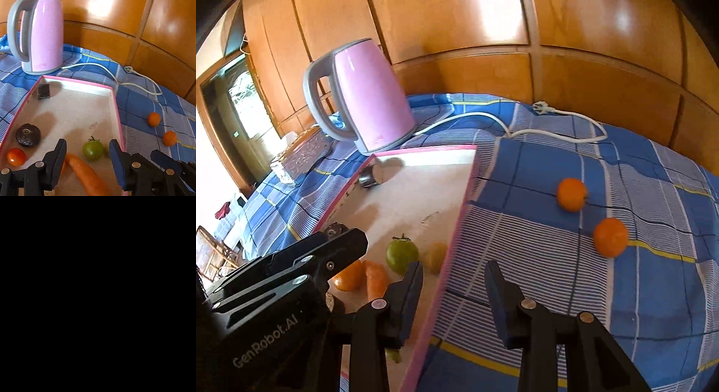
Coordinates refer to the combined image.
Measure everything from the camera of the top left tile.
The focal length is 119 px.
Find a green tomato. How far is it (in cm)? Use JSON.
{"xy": [93, 150], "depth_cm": 17.0}
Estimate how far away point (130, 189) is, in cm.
6.3
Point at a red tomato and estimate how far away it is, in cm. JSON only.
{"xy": [16, 157], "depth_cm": 13.8}
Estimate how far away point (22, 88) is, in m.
0.275
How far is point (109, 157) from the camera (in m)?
0.193
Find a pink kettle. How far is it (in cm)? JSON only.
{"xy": [37, 34], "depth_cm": 24.2}
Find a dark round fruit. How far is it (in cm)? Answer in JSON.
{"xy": [28, 134], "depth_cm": 17.0}
